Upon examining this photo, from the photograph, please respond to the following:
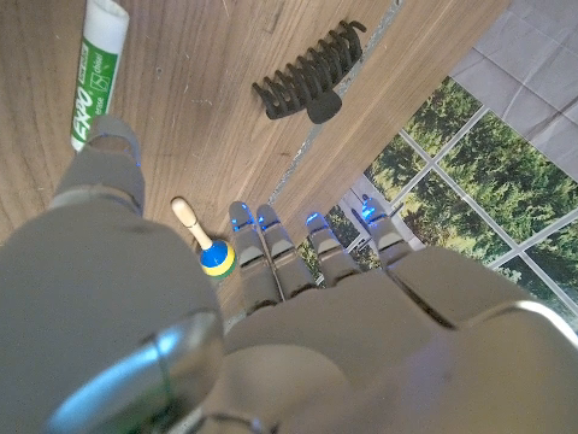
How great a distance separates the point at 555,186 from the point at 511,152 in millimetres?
76

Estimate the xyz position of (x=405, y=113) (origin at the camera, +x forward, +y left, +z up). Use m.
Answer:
(0.496, -0.217, 0.175)

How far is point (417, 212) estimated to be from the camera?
1.790 feet

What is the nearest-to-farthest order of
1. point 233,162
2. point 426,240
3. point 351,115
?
point 233,162, point 351,115, point 426,240

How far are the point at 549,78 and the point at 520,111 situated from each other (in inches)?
1.87

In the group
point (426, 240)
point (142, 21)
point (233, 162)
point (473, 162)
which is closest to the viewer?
point (142, 21)

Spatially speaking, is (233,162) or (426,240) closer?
(233,162)

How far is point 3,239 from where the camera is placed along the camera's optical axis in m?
0.23

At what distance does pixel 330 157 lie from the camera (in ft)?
1.51

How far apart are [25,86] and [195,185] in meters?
0.16

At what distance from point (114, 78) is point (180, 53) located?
48 mm

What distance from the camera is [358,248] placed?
0.66 metres

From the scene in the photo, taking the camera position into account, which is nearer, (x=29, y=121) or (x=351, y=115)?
(x=29, y=121)

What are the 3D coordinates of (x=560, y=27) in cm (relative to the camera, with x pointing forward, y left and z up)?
(37.2, -38.4, 24.6)

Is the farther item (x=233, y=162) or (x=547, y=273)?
(x=547, y=273)

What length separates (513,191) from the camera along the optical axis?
1.420 ft

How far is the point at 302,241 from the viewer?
0.76m

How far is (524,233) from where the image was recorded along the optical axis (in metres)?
0.43

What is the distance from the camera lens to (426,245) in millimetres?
540

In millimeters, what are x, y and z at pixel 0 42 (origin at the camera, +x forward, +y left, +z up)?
(146, 147, 82)

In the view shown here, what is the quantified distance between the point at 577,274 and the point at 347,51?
46.4 centimetres

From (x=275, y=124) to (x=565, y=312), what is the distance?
1.702ft

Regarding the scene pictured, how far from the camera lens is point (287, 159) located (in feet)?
1.27
